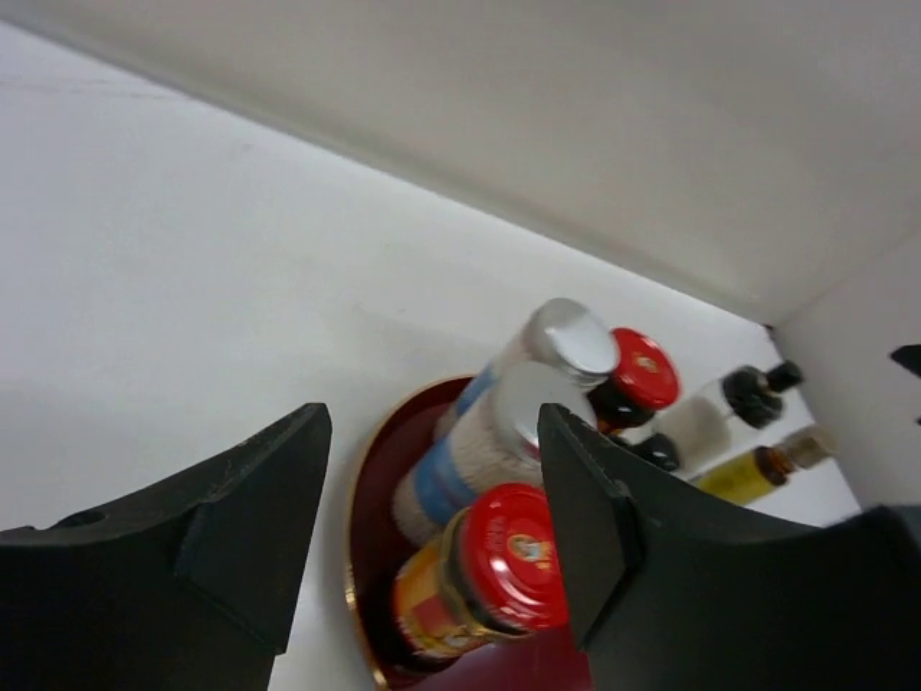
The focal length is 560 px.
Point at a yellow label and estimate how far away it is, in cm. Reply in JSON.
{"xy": [737, 481], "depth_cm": 46.5}
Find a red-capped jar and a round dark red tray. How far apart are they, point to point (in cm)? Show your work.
Red-capped jar: pixel (641, 387), depth ≈ 36.9 cm
Round dark red tray: pixel (541, 662), depth ≈ 37.0 cm
Difference in the image plane ≈ 19.4 cm
Depth difference = 37.0 - 36.9 = 0.1 cm
Total distance = √(difference in the image plane² + depth difference²) = √(19.4² + 0.1²) = 19.4 cm
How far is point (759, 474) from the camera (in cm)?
45.1
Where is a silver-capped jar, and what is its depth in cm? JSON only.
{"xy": [491, 449], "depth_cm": 29.2}
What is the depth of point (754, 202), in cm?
71.7
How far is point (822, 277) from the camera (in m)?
0.83
